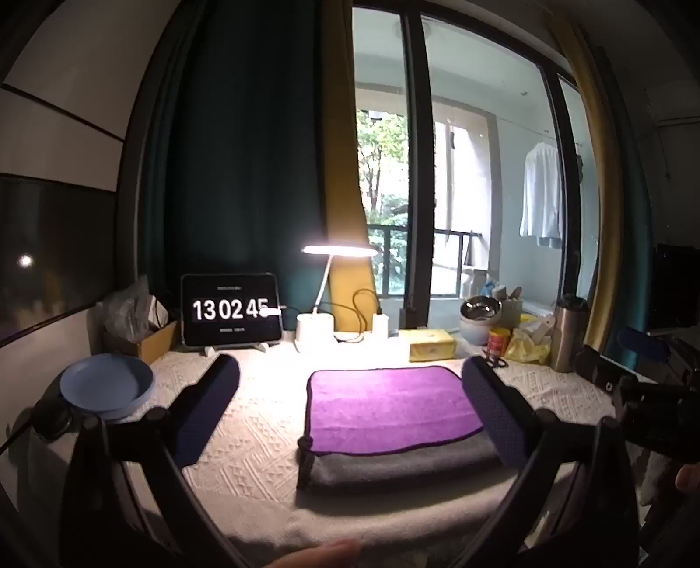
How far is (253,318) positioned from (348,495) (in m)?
0.486

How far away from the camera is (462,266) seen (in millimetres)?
2493

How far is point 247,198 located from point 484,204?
2.412 metres

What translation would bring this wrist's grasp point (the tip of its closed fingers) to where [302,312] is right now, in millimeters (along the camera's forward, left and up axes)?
(570, 119, -44)

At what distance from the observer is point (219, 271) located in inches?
25.62

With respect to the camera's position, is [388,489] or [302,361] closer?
[388,489]

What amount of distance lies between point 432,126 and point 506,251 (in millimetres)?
2026

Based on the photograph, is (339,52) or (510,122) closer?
(339,52)

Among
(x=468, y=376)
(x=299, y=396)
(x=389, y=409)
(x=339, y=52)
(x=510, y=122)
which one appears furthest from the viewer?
(x=510, y=122)

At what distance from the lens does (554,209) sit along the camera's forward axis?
4.888 ft

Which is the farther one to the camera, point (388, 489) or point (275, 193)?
point (275, 193)

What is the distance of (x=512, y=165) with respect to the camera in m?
2.138

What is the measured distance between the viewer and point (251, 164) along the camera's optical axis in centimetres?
61.5

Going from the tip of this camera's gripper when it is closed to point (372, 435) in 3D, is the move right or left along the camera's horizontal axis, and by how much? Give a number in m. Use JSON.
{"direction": "right", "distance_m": 0.034}

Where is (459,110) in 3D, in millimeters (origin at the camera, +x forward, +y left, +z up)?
(2091, -1106, 1716)

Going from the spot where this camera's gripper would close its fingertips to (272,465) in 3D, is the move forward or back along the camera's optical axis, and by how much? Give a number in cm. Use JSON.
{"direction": "forward", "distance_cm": 13.1}

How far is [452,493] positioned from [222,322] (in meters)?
0.573

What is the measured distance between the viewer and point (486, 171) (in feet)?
7.368

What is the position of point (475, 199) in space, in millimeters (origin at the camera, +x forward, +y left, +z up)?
(2461, -1316, 869)

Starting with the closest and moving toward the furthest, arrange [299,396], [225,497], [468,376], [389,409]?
1. [468,376]
2. [225,497]
3. [389,409]
4. [299,396]

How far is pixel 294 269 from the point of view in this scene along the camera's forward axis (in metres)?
0.681

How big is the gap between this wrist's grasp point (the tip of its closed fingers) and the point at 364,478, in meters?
0.201

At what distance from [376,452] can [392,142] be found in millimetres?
2596

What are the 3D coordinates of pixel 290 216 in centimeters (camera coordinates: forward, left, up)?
(64.1, 14.3, 16.6)

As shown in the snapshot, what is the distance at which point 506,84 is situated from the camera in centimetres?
194.9

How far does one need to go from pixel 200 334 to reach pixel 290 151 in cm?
48.8

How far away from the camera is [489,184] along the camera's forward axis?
7.299 ft
